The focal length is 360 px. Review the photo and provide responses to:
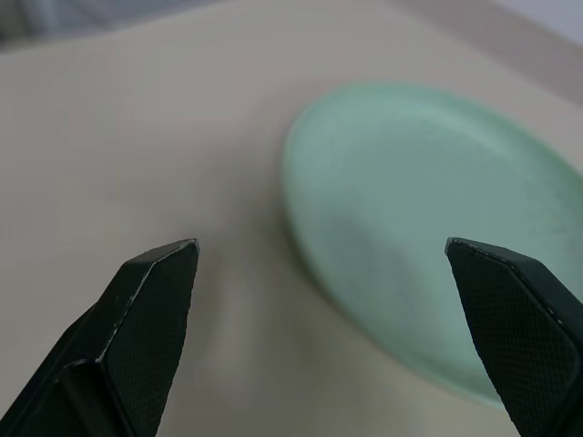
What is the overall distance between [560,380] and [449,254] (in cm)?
4.6

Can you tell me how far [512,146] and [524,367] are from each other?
0.230m

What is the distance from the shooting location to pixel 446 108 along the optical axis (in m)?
0.258

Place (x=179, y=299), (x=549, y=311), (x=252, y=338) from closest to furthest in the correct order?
(x=549, y=311)
(x=179, y=299)
(x=252, y=338)

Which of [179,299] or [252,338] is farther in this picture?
[252,338]

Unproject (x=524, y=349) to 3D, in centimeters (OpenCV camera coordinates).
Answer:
(4.5, 2.5, 6.9)

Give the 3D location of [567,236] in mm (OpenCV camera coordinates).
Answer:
(165, 10, 215)

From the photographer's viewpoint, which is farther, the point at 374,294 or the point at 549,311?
the point at 374,294

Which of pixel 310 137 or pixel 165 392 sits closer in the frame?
pixel 165 392

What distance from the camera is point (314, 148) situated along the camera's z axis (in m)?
0.204

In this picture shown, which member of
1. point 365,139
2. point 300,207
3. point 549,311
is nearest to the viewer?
point 549,311

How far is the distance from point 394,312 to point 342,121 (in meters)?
0.125

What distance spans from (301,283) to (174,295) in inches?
2.89

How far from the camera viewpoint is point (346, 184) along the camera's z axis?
19.4 cm

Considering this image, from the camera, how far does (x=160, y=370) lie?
0.242ft

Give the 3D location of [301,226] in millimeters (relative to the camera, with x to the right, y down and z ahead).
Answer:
(4, 3, 166)

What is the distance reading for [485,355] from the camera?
0.271 feet

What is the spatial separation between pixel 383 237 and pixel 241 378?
3.77 inches

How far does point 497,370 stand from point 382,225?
0.354ft

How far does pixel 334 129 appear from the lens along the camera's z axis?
0.218 meters

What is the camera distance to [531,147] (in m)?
0.247

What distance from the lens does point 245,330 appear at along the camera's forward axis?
0.432ft

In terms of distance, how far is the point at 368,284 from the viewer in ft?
0.511
